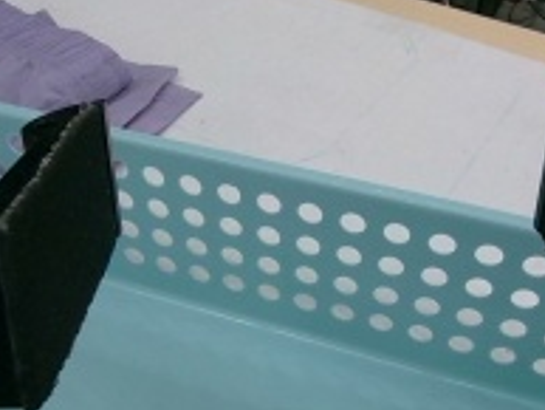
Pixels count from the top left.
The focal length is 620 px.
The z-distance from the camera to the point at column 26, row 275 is 76 millimeters.
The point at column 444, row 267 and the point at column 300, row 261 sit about 53 millimeters from each other.
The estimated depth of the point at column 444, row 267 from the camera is 208 millimeters.
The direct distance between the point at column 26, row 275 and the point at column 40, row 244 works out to 5 millimeters.
